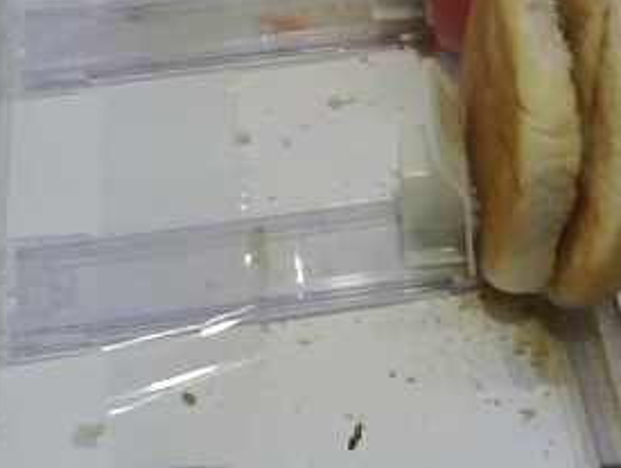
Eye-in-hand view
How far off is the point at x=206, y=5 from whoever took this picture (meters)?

0.400 meters

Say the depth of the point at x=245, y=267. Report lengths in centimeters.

33.3 centimeters

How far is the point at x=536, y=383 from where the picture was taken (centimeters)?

30.1 centimeters

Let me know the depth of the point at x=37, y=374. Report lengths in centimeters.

31.8 centimeters

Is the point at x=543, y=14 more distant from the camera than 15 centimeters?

yes

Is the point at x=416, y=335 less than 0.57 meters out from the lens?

yes

